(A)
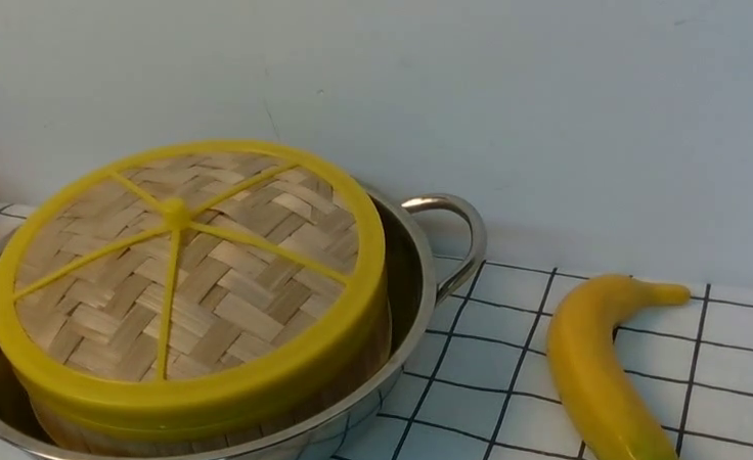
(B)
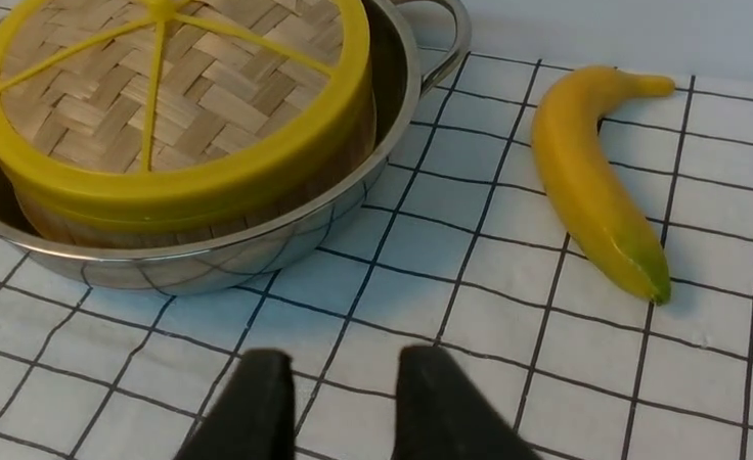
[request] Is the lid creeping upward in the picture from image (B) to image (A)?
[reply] No
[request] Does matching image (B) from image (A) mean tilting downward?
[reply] Yes
